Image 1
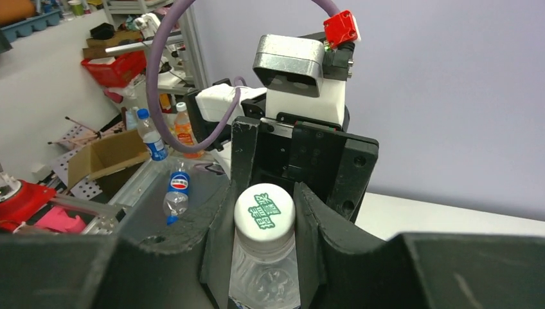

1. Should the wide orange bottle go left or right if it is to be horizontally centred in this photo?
right
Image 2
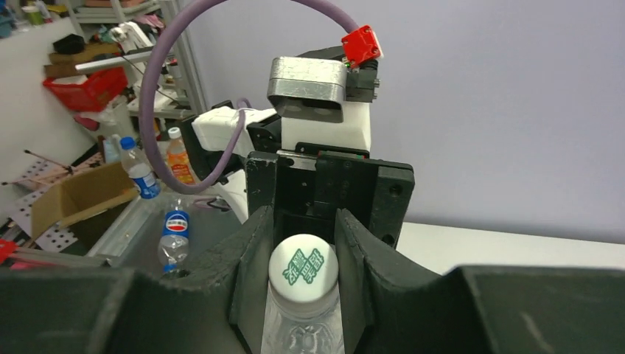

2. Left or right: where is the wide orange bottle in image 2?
left
